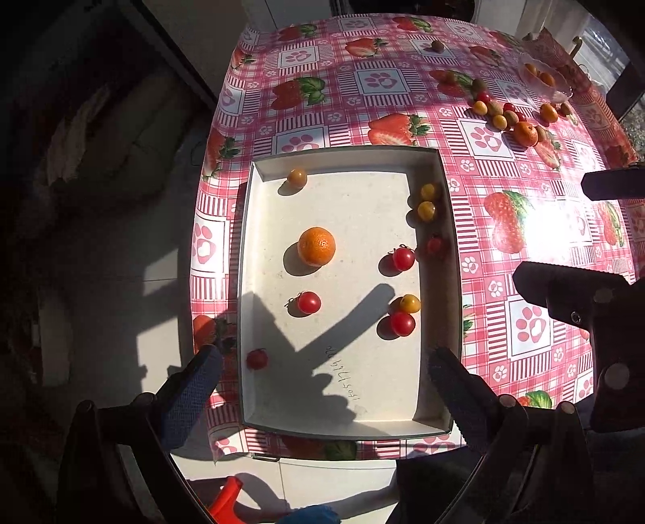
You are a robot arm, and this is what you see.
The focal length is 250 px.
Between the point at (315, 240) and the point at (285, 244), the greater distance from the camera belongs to the point at (285, 244).
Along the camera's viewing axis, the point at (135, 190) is 769 mm out.
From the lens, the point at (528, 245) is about 222 mm away.
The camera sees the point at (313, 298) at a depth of 237 mm.
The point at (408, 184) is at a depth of 256 mm.
